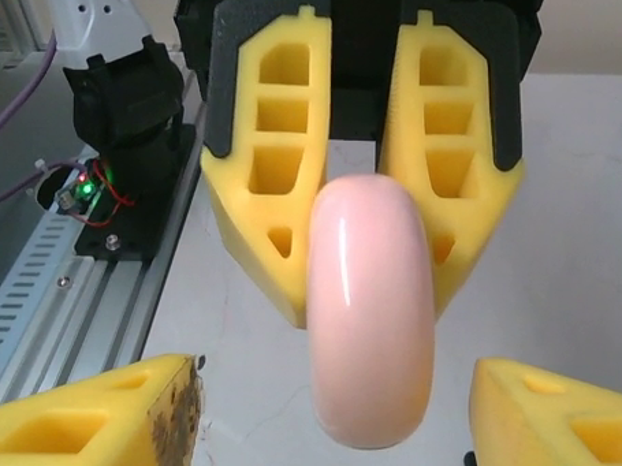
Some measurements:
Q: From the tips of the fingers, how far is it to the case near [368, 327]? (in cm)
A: ~2.0 centimeters
